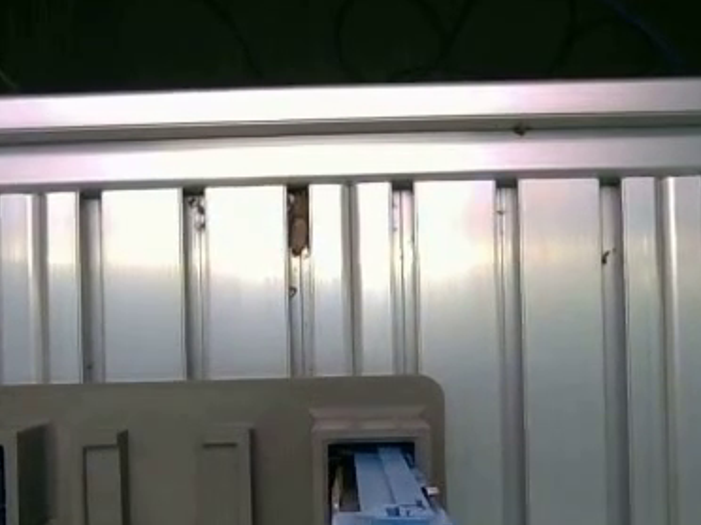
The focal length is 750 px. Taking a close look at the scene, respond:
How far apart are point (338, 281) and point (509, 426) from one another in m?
0.086

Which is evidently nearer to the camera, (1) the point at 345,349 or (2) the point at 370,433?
(2) the point at 370,433

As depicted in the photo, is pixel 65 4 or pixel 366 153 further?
pixel 65 4

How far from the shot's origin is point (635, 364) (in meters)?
0.283

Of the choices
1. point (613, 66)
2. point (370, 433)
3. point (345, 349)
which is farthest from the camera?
point (613, 66)

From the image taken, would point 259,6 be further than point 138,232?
Yes

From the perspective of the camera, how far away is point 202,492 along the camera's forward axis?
26.2 cm

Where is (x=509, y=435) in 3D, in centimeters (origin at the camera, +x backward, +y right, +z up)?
(-28.1, 6.1, -6.6)

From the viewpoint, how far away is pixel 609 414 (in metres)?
0.282

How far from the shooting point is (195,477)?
26.8 cm

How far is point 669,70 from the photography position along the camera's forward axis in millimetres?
1132

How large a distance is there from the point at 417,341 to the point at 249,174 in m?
0.091

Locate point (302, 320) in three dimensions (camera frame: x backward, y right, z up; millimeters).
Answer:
(-288, -19, -23)

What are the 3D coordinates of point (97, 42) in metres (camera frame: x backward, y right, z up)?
(-1.150, -0.380, 0.328)

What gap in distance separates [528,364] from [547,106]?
9.9 centimetres

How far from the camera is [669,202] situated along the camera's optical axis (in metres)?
0.290

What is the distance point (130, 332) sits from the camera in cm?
28.4

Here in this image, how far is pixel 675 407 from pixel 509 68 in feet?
3.028

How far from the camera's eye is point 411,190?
29.4 centimetres

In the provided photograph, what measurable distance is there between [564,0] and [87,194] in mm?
1014

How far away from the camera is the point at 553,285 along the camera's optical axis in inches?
11.27

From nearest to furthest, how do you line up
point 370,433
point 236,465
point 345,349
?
point 370,433, point 236,465, point 345,349

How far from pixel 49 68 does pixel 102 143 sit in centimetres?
95.7
